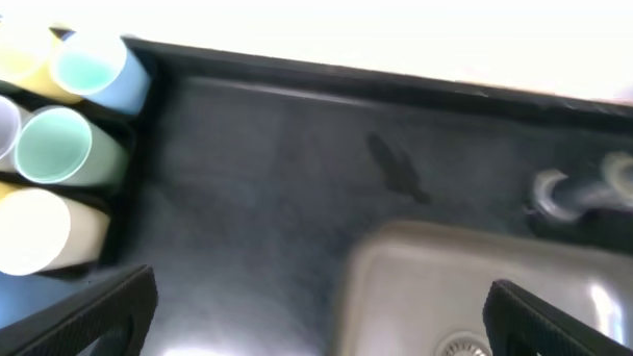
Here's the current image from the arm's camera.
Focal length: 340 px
Q: fingertip offset to the yellow cup seen at x=24, y=44 in gripper frame? Give it in cm. Round it. -> 32 to the left, 3 up and 31 forward
Is the green cup seen at x=68, y=154 right of the gripper or left of it? -> left
Would the gripper still be short of the green cup seen at x=68, y=154 after advancing 30 cm in the direction it points? True or false? -> false
